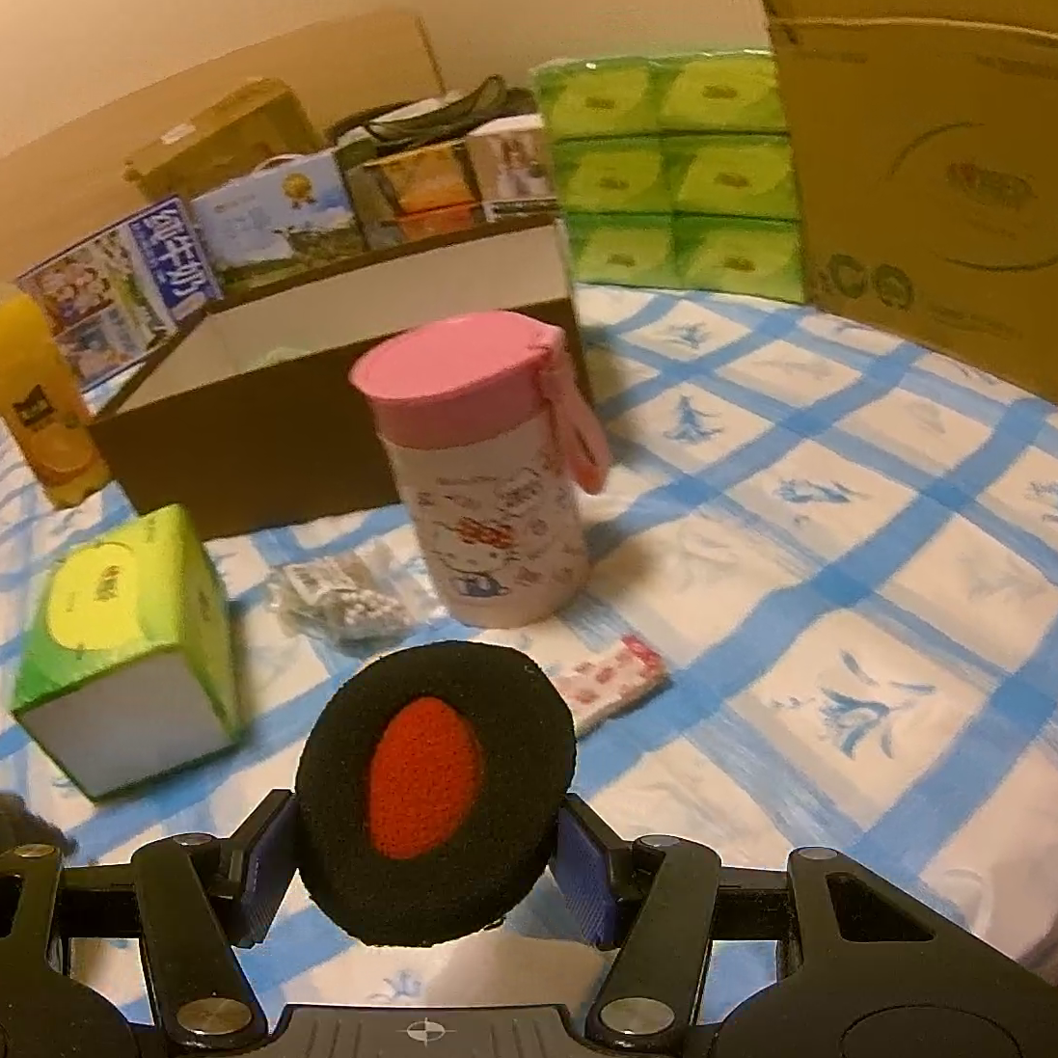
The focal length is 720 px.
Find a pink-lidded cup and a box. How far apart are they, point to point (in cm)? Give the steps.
Pink-lidded cup: at (487, 427), depth ≈ 29.5 cm
Box: at (123, 689), depth ≈ 31.6 cm
Difference across the image ≈ 20.1 cm
Depth difference = 31.6 - 29.5 = 2.1 cm
Distance = √(difference across the image² + depth difference²) = √(20.1² + 2.1²) = 20.2 cm
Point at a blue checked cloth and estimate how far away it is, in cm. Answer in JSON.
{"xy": [910, 592], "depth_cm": 29.6}
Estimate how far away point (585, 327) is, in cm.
61.3
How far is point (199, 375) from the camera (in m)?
0.60
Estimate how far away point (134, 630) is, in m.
0.32
